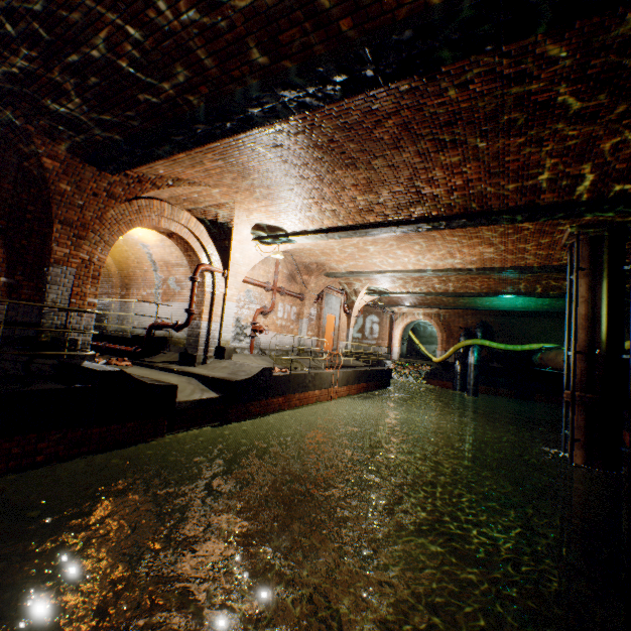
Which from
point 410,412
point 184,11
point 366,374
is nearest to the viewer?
point 184,11

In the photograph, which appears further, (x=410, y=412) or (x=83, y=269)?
(x=410, y=412)

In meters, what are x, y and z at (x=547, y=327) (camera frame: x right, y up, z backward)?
(16.31, -0.81, -22.74)

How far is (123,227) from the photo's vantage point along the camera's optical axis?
27.2ft

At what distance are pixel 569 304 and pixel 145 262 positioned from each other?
48.3ft

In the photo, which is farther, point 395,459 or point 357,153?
point 395,459

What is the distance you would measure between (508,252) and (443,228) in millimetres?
3901

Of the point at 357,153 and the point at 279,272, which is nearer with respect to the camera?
the point at 357,153

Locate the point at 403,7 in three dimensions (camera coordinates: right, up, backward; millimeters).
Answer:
(856, 2999, -3134)

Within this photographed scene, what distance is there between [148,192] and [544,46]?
7694mm

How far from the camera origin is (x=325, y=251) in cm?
1282

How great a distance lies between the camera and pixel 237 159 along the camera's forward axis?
652 cm

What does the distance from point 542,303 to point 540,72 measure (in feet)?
58.6

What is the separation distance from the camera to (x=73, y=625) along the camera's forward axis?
5.65m

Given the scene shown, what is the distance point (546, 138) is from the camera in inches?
205

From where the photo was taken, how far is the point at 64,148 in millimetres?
6145

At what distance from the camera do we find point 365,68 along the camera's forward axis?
3.66 meters

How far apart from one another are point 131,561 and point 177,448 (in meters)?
2.19

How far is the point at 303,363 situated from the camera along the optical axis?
1440 cm

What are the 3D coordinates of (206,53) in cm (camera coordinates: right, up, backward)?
(-136, 324, -398)

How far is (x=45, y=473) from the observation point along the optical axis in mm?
5210

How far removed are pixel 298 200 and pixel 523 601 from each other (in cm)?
1221

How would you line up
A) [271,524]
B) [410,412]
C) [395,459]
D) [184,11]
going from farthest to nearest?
[410,412] → [395,459] → [271,524] → [184,11]
